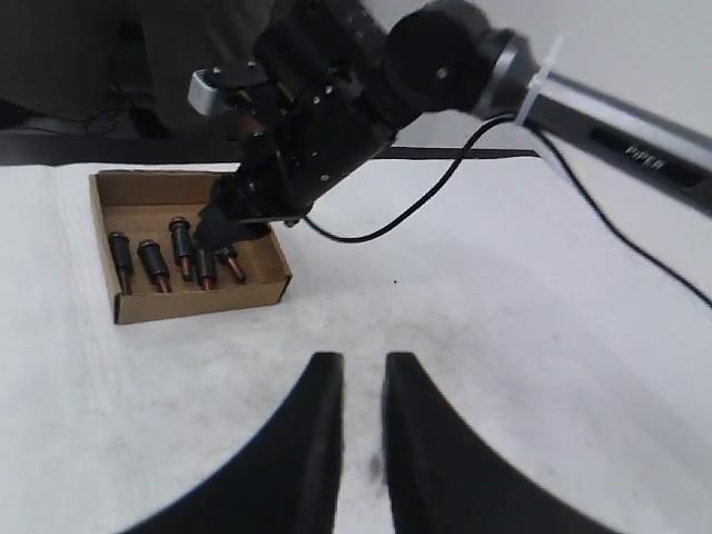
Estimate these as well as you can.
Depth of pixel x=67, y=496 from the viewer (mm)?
358 millimeters
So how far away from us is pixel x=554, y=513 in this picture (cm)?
6.2 centimeters
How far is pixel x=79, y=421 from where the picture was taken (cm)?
39.4 centimeters
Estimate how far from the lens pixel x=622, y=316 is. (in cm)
70.9 centimeters
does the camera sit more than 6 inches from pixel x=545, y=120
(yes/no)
Yes
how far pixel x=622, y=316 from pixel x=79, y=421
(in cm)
62.4 centimeters
